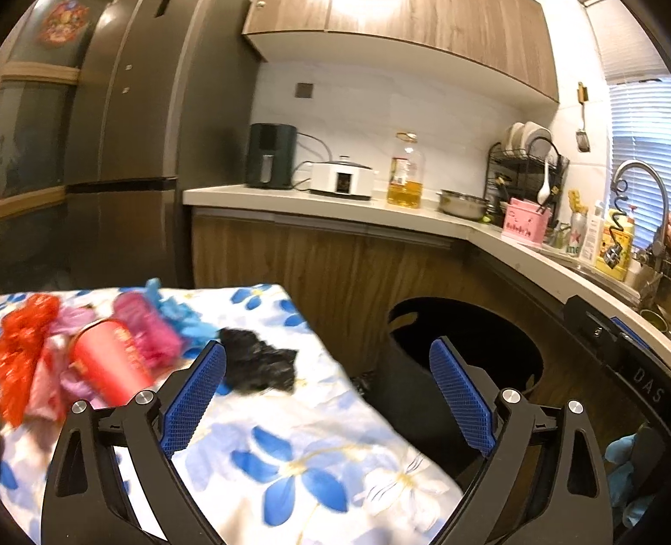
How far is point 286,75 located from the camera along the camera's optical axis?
1.10 metres

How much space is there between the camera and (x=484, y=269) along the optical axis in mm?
692

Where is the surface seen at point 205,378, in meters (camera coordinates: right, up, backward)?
(-0.049, -0.040, -0.086)

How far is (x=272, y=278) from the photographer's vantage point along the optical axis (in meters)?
0.88

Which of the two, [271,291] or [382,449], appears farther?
[271,291]

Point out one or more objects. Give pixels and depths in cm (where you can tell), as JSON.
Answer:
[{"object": "trash", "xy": [91, 355]}, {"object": "desk", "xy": [314, 468], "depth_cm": 18.4}]

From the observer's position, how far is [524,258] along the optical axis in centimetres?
46.5

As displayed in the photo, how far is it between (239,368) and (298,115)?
1299 mm

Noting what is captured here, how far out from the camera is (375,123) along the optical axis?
118.2 cm

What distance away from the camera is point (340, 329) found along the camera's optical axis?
3.085 ft

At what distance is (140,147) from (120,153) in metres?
0.11

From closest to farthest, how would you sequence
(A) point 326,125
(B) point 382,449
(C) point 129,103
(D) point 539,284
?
(B) point 382,449 < (D) point 539,284 < (C) point 129,103 < (A) point 326,125

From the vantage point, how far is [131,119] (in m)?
0.58

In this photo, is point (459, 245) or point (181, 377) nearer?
point (181, 377)

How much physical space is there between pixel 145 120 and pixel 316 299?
856 millimetres

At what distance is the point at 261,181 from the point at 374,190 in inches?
22.39

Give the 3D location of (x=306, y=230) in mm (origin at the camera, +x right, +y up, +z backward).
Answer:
(-92, 133, -826)

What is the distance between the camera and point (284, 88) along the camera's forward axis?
3.710 ft
